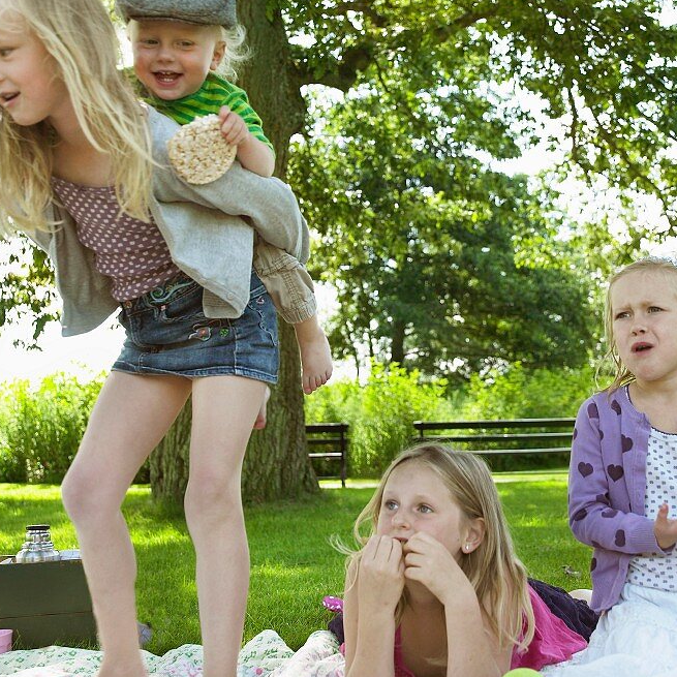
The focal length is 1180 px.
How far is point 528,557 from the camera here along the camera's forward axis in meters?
6.33

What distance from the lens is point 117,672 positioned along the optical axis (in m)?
3.26

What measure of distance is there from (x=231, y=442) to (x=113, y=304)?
23.2 inches

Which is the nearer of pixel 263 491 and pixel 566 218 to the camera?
pixel 263 491

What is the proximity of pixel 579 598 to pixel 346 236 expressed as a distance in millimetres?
11298

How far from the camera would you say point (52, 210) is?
3.14m

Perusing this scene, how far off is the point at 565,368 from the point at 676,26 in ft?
58.3

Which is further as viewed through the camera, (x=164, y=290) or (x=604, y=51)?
(x=604, y=51)

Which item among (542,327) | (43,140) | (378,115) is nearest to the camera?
(43,140)

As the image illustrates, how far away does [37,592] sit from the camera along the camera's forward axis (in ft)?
14.0

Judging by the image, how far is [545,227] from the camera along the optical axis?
14503 millimetres

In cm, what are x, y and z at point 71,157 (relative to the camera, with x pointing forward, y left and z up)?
(307, 69, 47)

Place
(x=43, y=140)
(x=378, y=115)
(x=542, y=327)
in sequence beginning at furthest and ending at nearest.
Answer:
(x=542, y=327) → (x=378, y=115) → (x=43, y=140)

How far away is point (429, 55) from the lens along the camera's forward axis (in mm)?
11302

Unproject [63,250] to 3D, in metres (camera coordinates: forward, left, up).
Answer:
(3.22, 0.74, 0.24)

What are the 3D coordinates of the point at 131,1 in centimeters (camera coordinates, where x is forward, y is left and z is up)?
(315, 55, 90)

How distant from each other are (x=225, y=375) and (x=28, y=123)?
31.2 inches

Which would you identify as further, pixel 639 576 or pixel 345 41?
pixel 345 41

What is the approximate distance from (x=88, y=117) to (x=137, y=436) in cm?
88

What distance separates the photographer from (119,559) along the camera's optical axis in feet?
10.6

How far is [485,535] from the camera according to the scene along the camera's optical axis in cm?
313

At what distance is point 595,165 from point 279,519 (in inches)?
205

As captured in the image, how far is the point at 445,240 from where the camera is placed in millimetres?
15883
